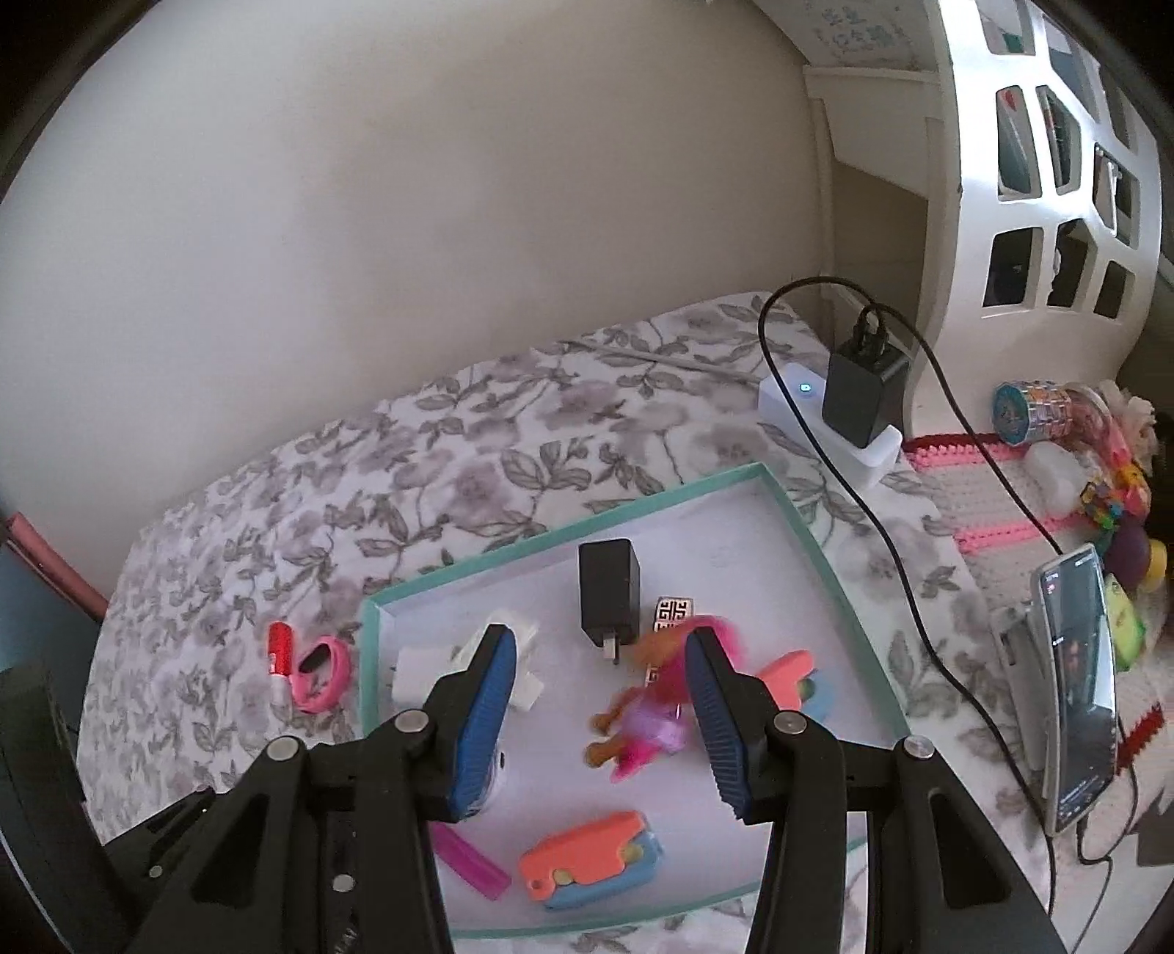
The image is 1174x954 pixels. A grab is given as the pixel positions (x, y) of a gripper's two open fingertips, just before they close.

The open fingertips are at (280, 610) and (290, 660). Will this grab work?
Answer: No

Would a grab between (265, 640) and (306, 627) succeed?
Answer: Yes

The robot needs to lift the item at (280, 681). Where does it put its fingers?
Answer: [[264, 665], [307, 638]]

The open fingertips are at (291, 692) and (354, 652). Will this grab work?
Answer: Yes

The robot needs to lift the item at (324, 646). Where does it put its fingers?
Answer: [[290, 710], [358, 642]]

